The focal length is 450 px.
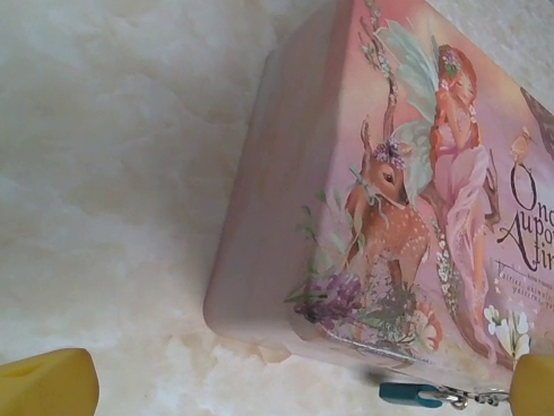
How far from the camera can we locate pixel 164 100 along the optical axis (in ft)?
0.742

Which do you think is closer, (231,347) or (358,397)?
(231,347)

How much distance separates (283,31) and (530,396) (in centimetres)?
25.2

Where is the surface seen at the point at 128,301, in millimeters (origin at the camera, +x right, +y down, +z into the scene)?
(-64, 40, 194)

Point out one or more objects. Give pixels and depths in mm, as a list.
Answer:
- pink tin box (318, 163): 165 mm
- padlock (409, 393): 227 mm

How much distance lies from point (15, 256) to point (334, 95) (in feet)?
0.454

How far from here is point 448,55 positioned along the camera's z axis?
0.223 meters

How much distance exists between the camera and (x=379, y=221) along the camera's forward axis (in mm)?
167

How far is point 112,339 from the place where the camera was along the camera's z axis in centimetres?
18.7

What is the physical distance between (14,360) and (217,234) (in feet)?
0.323

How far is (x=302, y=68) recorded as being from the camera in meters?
0.214

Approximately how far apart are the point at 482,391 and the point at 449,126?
0.123 meters

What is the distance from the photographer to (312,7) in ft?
0.995

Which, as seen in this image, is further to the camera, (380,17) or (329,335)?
(380,17)

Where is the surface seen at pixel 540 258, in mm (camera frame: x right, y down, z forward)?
(142, 27, 231)

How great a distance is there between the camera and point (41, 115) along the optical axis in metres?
0.193

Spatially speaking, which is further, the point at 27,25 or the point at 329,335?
the point at 27,25

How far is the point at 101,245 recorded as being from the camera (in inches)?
7.61
